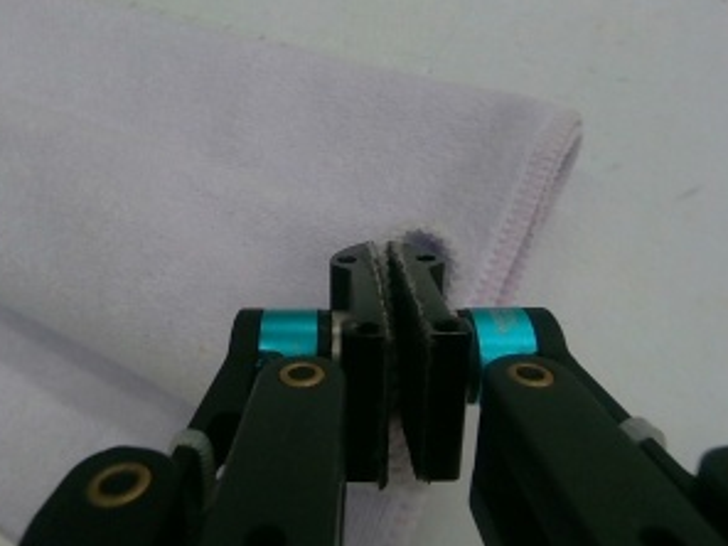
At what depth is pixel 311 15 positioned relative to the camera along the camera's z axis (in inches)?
9.53

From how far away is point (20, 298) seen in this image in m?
0.15

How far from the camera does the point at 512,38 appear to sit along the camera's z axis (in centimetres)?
22.4

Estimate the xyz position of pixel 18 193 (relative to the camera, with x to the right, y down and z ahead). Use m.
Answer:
(-0.111, -0.026, 0.163)

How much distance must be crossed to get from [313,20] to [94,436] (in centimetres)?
19.7

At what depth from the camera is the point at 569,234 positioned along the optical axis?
16.5 cm

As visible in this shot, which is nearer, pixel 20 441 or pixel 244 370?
pixel 244 370

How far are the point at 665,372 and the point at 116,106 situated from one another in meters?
0.20

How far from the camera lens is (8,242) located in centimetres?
15.5

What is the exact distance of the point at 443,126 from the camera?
0.17m

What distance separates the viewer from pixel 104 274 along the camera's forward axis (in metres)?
0.14

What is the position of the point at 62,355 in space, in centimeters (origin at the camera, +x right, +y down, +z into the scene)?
(-8.3, 2.3, 14.1)

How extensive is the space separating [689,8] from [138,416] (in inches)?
10.24

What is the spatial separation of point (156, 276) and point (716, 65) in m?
0.21

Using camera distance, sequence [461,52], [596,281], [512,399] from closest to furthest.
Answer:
[512,399] → [596,281] → [461,52]

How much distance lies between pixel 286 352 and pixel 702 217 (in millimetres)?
147

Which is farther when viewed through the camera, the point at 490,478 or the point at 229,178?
the point at 229,178

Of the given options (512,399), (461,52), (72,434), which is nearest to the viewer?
(512,399)

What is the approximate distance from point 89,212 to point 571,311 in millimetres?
143

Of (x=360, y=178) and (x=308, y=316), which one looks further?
(x=360, y=178)

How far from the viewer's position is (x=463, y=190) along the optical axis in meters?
0.16

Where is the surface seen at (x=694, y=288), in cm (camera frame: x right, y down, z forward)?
(9.1, 0.4, 15.4)

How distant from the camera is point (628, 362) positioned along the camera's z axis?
0.465 feet
